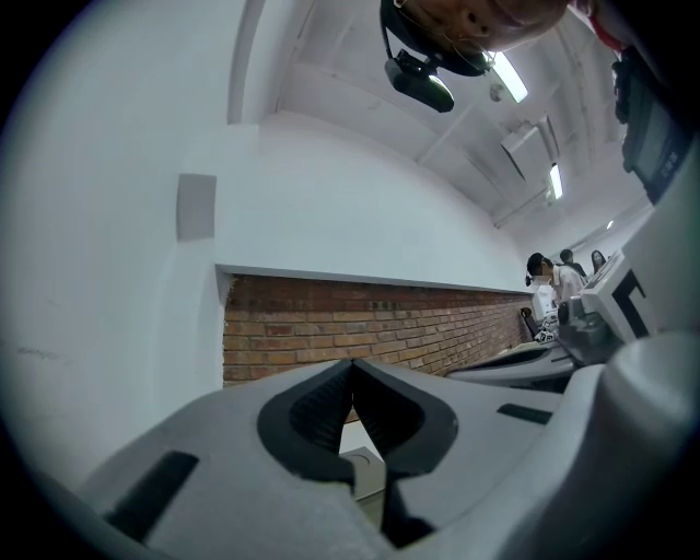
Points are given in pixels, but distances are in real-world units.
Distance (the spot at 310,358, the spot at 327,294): 12.3 inches.
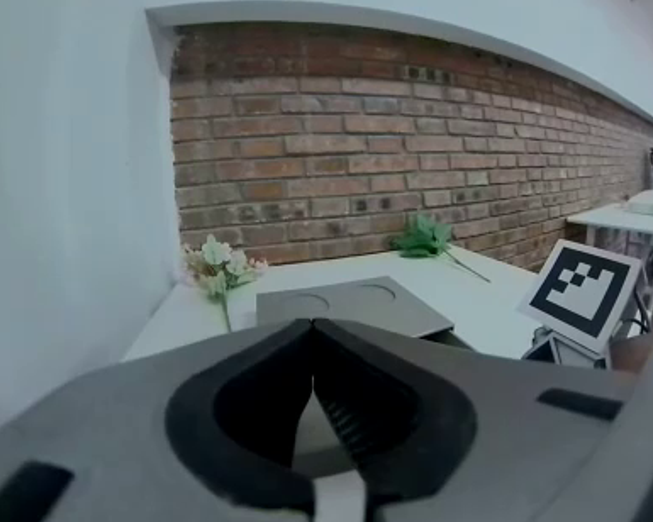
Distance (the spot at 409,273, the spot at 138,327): 23.6 inches.
